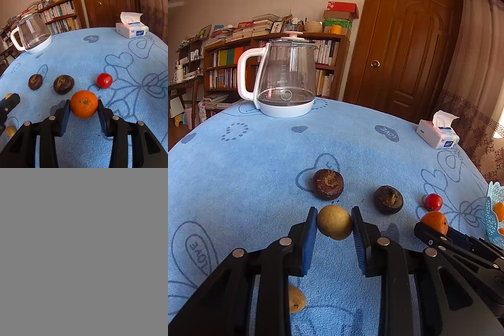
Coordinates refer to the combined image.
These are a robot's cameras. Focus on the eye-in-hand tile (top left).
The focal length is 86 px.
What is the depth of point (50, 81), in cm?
19.2
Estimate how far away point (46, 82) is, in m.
0.194
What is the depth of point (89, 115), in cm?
10.1
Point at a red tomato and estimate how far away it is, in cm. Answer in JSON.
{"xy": [104, 80], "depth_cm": 13.8}
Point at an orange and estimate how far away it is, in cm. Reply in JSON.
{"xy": [84, 104], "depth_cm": 9.9}
